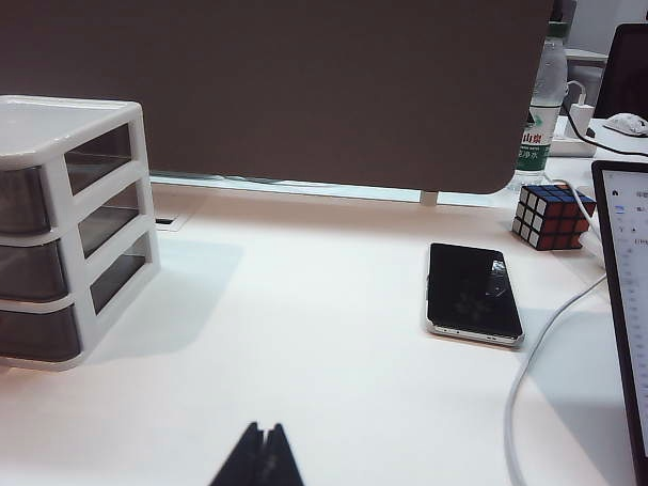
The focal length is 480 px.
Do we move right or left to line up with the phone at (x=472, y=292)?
For the phone at (x=472, y=292), it's right.
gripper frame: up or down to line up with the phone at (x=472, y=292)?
It's down.
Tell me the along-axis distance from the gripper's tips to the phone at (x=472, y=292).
Still 306 mm.
